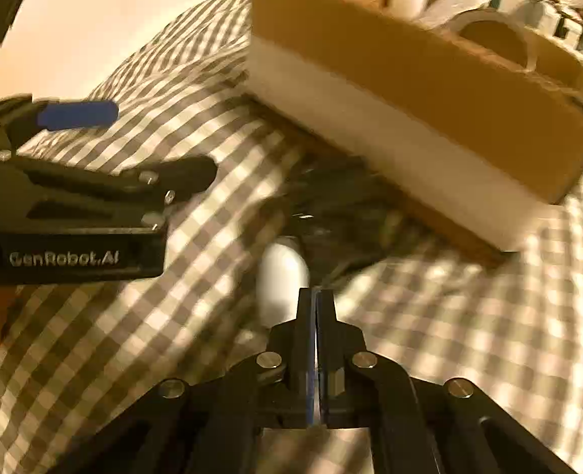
**Question:** What's the camera depth reading for the surface at (173,44)? Measure in centimeters. Number only.
**Answer:** 39.8

**Question:** Next: the surface at (214,140) or the surface at (550,296), which is closer to the camera?
**Answer:** surface at (550,296)

**Question:** Which one is closer up, the surface at (214,221) or the surface at (403,91)?
**Answer:** surface at (403,91)

**Question:** So how far away from us is the surface at (444,408) in this picture? Measure in centimeters. Number only.
**Answer:** 6.2

**Question:** Depth to the surface at (82,416), please. Measure in centimeters. Number only.
**Answer:** 12.5

**Question:** How long would a straight line from the surface at (173,44) to the surface at (550,296) be? Measure in centimeters. Number only.
**Answer:** 54.1

**Question:** Compute the norm of the vector from the surface at (403,91) to the surface at (82,416). Measure in centimeters. Number only.
**Answer:** 24.2

**Question:** Q: distance between the surface at (214,140) and the surface at (214,221)? Measure in centimeters. Number only.
**Answer:** 6.1

